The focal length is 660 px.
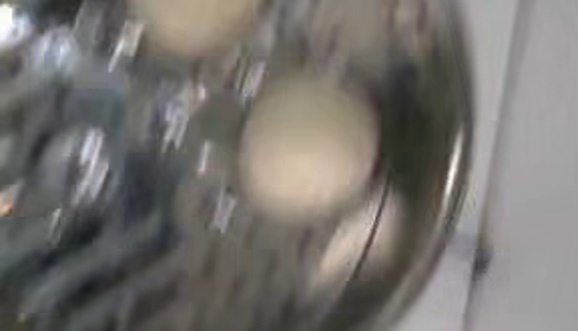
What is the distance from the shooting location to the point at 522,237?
60.6 centimetres

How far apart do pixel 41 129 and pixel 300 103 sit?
136 millimetres

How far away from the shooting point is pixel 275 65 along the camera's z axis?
379 mm

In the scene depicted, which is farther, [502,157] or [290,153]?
[502,157]

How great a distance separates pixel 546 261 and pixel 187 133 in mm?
393

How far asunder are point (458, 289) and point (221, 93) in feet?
1.033

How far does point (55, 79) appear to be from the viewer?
0.339 meters

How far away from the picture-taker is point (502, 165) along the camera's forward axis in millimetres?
610

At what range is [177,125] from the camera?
35.8 cm

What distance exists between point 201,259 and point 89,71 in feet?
0.384

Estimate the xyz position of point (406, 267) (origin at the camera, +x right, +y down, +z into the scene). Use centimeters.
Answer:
(5.6, 5.1, 33.1)

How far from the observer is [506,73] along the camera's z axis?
2.076ft

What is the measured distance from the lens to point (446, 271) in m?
0.577

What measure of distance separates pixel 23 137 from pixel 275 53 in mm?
147

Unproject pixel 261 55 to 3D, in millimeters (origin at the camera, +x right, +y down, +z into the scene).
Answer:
(-17, -61, 378)

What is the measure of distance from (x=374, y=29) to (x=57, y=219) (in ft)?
0.644

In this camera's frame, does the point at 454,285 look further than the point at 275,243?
Yes

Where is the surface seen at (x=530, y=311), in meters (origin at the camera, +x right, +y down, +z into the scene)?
(0.209, 0.130, 0.599)

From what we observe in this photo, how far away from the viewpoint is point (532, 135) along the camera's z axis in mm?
619

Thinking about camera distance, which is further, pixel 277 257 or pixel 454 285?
pixel 454 285

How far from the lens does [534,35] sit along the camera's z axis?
633 millimetres
